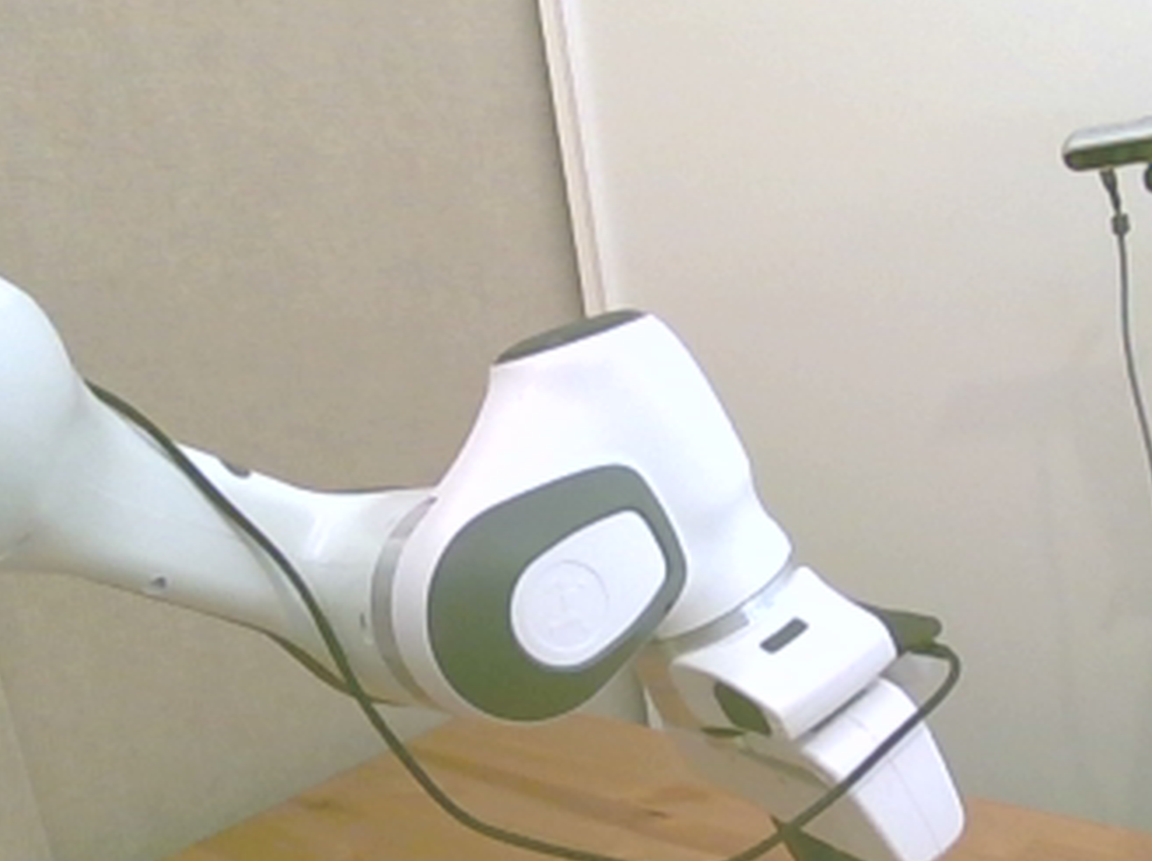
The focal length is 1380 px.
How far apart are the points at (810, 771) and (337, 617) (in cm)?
20.9
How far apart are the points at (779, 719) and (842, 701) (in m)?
0.03
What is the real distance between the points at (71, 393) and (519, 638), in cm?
17.0
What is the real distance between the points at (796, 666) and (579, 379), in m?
0.14
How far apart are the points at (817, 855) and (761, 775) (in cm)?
5.7
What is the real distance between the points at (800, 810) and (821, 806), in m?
0.03
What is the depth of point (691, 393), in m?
0.56
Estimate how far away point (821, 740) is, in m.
0.55
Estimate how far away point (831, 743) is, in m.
0.55
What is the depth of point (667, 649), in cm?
58.4
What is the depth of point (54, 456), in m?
0.44
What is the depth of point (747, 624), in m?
0.58
